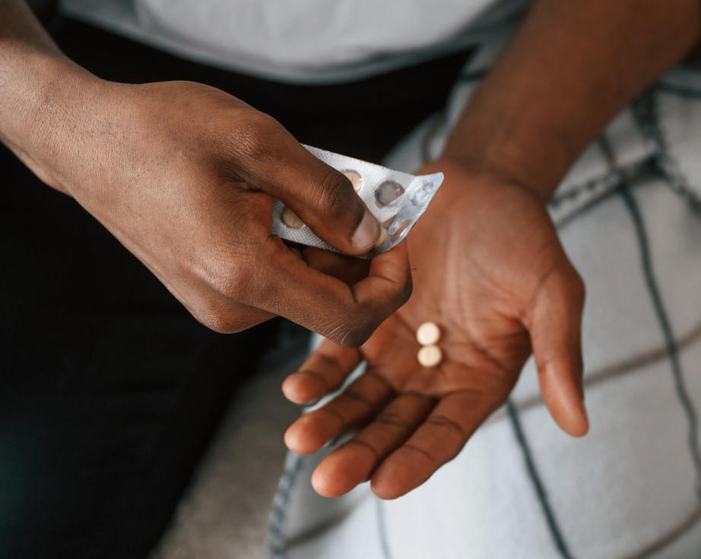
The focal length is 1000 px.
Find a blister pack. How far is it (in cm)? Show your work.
Location: (375, 194)
Edges: (272, 216), (439, 185)
Apparent size = √((439 - 272)² + (216 - 185)²) = 170 px
Actual size ≈ 7.2 cm
Depth = focal length × actual size / apparent size = 1000 × 7.2 / 170 = 42.4 cm
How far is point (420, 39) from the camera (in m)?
0.542
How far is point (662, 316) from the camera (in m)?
0.537
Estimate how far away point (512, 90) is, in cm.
56.4
